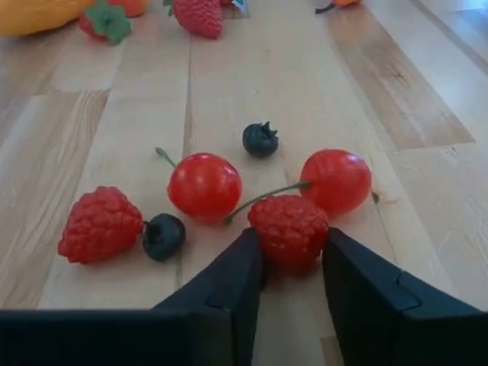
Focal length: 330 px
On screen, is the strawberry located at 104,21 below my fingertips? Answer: No.
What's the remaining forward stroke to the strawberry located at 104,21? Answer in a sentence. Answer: Ignoring sideways offset, the strawberry located at 104,21 is ahead of the fingertips along the gripper's pointing direction by 14.1 cm.
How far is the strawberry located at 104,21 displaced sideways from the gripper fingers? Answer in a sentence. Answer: To line the gripper up with the strawberry located at 104,21, it needs to move 11.6 cm to the left.
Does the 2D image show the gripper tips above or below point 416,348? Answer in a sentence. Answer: The gripper tips appear above point 416,348 in the 2D image.
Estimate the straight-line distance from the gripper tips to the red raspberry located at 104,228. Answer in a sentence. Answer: The straight-line distance between the gripper tips and the red raspberry located at 104,228 is 6.2 cm.
